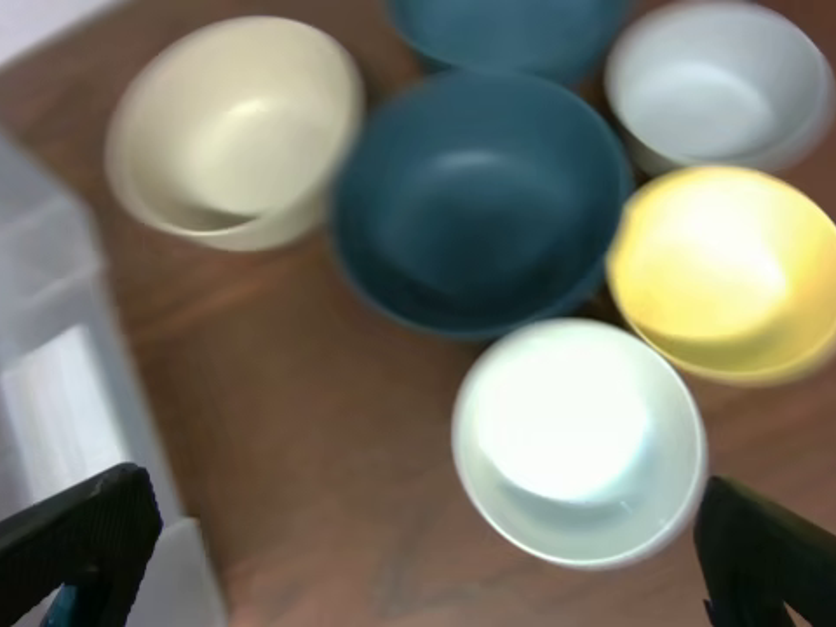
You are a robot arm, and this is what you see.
Question: how to center the jaws on the white cup at [720, 77]? left or right, up or down, how much
(in cm) Count right and down as positive.
Answer: [+20.2, -5.8]

Question: Determine the axial distance between the fingertips and the yellow bowl at [734, 277]. (in cm)
Answer: 24.4

Question: Is the white cup at [720, 77] beyond where the jaws end up after a 50 cm advance along their pointing direction? True or false?
Answer: False

Question: Operator question: how far should I jog the arm left/right and up/down to center on the dark blue bowl at [540, 37]? (in cm) Use signs: + is right and down.
Answer: [+8.8, -8.3]

Question: Which way to the yellow bowl at [734, 277] from the tool tip, left or right?
Answer: right

Question: how far ahead along the gripper direction is the dark blue bowl at [540, 37]
(in cm)
Answer: 39.3

